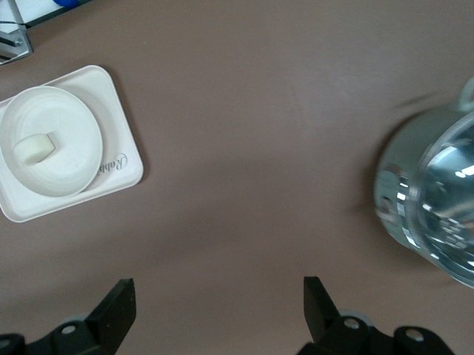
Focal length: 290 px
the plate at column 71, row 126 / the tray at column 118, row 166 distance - 4.5 inches
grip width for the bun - 1.9 inches
